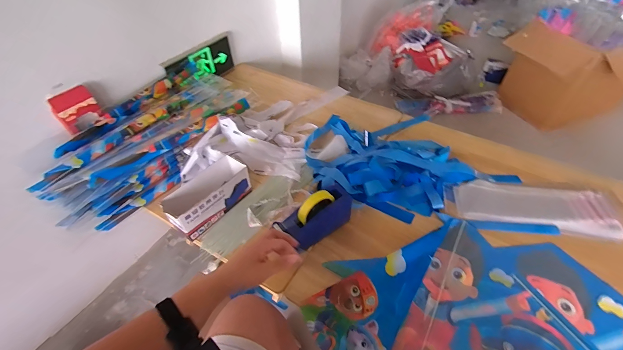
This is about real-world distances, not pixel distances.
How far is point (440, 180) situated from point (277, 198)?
0.462 meters

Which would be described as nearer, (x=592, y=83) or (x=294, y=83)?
(x=294, y=83)

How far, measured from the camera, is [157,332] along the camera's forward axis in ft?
1.308

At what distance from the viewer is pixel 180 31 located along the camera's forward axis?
3.674ft

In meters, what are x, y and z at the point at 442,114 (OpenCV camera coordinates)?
(0.838, -0.389, 1.895)

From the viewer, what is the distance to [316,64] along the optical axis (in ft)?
5.545

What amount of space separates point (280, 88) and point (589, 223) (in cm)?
108.1

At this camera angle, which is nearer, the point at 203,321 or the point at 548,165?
the point at 203,321

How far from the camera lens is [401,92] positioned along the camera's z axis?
6.479 feet

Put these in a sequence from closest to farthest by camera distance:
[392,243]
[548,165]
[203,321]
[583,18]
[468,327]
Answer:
[203,321]
[468,327]
[392,243]
[548,165]
[583,18]

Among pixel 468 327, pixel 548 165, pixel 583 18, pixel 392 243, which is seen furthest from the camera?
pixel 583 18

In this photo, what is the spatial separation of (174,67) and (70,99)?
1.086ft

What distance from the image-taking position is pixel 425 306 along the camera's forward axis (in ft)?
2.057

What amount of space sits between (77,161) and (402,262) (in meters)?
0.860

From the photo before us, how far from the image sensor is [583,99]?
1.636 metres

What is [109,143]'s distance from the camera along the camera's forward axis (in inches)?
32.65

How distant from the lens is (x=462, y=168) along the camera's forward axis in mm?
854

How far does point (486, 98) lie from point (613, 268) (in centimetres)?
145.5

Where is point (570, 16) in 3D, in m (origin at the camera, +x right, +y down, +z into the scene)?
(1.305, -0.797, 1.492)

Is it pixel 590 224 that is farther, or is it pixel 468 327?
pixel 590 224

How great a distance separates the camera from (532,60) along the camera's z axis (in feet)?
5.771

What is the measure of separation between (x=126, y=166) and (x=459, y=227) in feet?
2.919

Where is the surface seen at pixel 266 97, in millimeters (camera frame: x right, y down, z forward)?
(-189, -327, 1245)
